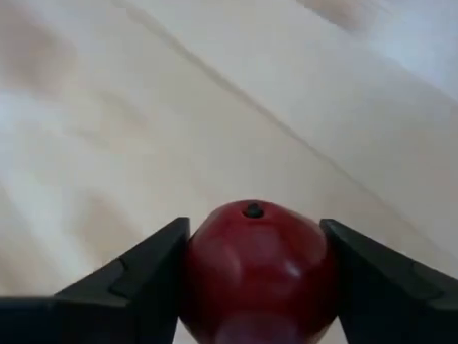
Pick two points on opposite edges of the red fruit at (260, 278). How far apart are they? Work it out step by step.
Physical size ≈ 3.9 cm
Endpoints: (185, 278), (337, 278)
Size in pixels = 337 − 185 = 152 px
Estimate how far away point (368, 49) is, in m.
0.123
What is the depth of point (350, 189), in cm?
12.7
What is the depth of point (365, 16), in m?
0.123
